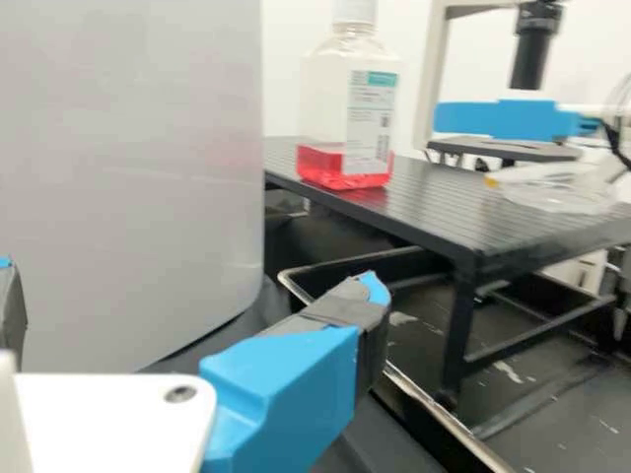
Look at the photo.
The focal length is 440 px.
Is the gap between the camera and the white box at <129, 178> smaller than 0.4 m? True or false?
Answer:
true
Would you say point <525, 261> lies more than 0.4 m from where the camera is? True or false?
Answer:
false
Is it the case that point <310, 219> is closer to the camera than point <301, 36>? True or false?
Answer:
true
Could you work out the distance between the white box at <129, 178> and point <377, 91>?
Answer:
0.211 m
